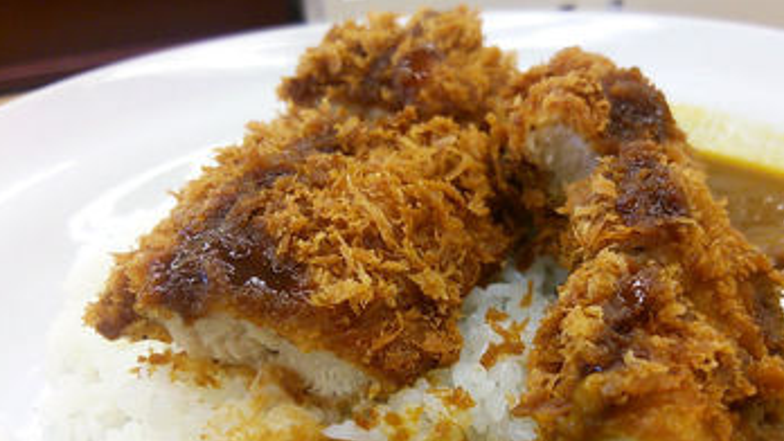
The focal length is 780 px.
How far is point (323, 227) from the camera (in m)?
0.169
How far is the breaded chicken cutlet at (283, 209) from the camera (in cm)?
21.0
